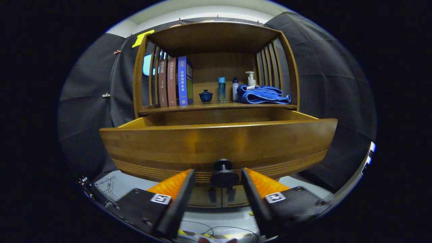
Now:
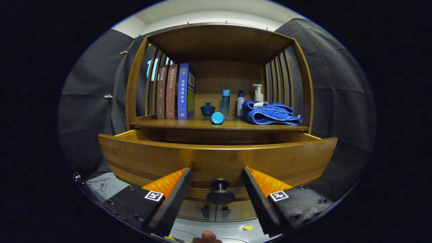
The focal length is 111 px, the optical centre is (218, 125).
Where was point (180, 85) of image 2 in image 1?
[179, 75]
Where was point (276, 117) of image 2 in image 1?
[267, 97]
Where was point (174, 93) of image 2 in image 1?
[174, 83]
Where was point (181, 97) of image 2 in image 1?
[181, 86]
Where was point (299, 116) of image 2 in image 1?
[288, 96]
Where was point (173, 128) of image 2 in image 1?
[180, 110]
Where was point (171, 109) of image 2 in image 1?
[173, 98]
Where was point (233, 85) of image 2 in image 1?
[227, 74]
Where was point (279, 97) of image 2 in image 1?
[270, 82]
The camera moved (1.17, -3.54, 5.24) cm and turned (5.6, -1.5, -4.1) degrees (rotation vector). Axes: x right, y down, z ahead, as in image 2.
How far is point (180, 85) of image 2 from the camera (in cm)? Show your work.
Same point in image 1: (179, 75)
Lens distortion: too large to triangulate
Depth ≈ 40.7 cm
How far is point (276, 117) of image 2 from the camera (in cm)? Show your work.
Same point in image 1: (267, 97)
Lens distortion: too large to triangulate
Depth ≈ 28.5 cm
